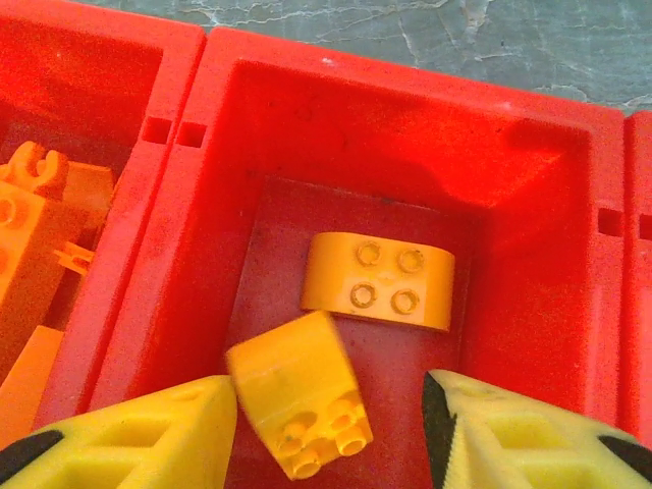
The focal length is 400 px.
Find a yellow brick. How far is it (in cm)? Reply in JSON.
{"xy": [295, 392], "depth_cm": 11.5}
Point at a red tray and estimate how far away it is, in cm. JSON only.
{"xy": [530, 194], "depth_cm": 13.5}
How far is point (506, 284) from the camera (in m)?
0.142
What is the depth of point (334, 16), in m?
0.209
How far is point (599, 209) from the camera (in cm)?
10.4
